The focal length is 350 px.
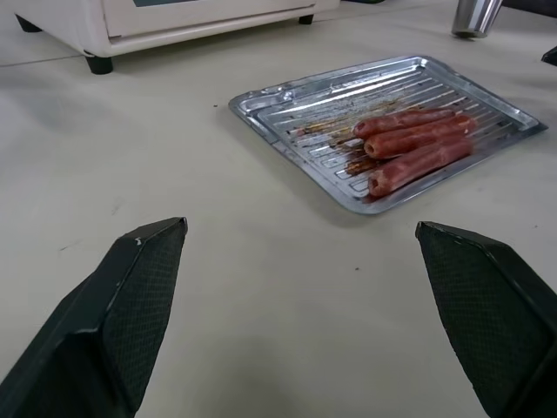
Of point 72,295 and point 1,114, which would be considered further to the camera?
point 1,114

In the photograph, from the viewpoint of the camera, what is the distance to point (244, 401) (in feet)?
0.328

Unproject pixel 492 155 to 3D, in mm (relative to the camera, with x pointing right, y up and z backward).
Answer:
(142, 36, -222)

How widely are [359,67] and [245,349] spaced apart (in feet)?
0.873

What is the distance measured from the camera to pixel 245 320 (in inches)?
4.73

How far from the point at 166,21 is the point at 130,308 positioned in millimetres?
257

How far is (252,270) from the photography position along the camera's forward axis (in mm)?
140

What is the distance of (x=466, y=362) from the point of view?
2.98 inches

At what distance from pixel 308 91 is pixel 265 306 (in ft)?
0.630

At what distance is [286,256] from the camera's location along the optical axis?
14.9 centimetres

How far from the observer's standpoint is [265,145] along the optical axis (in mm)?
210

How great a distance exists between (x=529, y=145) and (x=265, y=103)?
19.2 centimetres

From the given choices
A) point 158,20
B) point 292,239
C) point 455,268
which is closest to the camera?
point 455,268

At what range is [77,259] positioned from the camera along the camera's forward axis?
139 mm

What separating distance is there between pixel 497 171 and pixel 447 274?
162 mm

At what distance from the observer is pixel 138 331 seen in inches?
2.67

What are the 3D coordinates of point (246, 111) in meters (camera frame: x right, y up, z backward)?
(-0.021, 0.067, -0.235)

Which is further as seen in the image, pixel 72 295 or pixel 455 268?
pixel 455 268

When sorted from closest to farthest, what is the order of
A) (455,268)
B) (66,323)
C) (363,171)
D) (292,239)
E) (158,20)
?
(66,323) < (455,268) < (292,239) < (363,171) < (158,20)

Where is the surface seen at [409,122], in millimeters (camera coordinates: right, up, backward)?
(89, 59, -228)

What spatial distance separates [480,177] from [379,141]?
0.214 feet

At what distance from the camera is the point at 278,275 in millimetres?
140

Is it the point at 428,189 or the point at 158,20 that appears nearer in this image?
the point at 428,189
